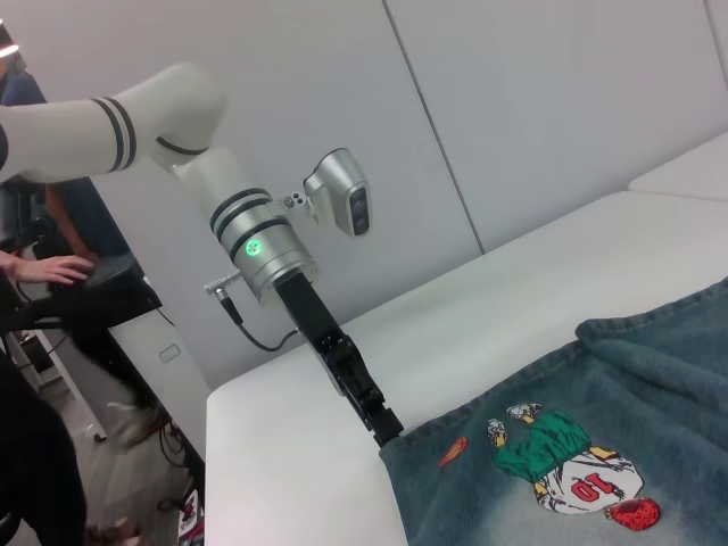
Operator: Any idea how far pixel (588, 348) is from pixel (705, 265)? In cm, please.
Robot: I'd say 15.0 cm.
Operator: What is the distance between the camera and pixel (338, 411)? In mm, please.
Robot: Approximately 644 mm.
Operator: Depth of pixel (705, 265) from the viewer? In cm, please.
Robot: About 60.8 cm.
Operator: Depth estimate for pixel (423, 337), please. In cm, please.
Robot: Approximately 72.7 cm.
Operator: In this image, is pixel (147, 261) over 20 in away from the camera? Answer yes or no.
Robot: yes
